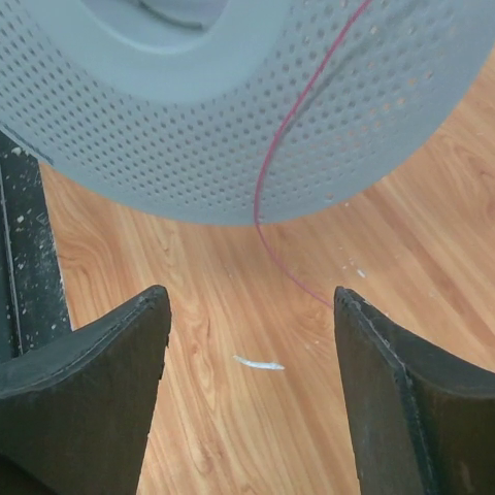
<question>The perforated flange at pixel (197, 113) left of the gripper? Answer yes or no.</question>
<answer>Yes</answer>
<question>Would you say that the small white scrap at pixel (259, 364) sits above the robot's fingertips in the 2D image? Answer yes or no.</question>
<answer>No</answer>
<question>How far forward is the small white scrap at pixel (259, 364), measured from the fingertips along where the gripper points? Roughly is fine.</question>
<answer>5 centimeters</answer>
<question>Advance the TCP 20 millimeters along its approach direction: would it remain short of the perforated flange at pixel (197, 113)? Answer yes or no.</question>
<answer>Yes</answer>
